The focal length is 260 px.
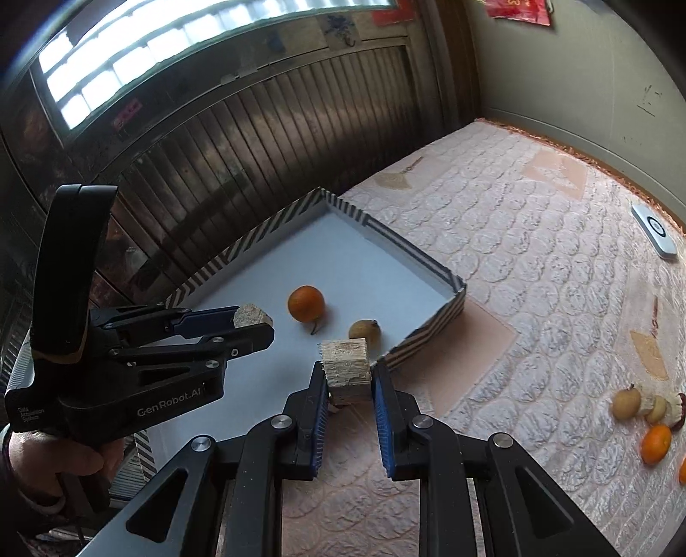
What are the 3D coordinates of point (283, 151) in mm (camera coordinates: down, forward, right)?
(-250, 372, -100)

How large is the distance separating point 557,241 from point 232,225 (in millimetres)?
455

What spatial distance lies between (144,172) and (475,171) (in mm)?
464

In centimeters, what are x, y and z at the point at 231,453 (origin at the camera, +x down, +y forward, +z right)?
(4.6, 6.7, -3.5)

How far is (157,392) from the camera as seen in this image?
0.278 ft

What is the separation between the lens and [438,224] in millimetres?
270

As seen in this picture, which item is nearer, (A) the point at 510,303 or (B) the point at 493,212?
(A) the point at 510,303

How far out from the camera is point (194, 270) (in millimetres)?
381

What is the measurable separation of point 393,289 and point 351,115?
0.38 metres

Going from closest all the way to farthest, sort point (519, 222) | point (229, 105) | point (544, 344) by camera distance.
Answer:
point (544, 344) → point (519, 222) → point (229, 105)

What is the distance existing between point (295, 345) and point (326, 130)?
38.1 cm

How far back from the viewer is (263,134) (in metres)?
0.33

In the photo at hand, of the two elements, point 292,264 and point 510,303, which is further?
point 292,264

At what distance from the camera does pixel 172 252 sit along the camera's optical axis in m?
0.34

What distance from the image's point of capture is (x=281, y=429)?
7.4cm

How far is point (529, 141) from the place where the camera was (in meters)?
0.34

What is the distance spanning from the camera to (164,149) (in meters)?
0.25
